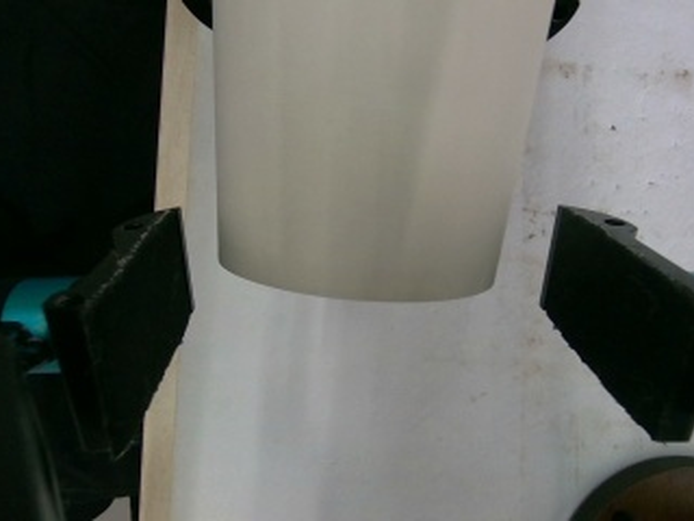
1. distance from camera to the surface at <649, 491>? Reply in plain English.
Estimated at 18.8 cm.
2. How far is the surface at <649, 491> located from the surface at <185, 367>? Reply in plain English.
I get 18.9 cm.
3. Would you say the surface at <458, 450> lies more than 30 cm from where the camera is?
No.
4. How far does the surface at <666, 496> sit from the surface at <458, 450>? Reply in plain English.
About 8.1 cm apart.
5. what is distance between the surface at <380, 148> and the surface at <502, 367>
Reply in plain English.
Around 14.5 cm, point to point.
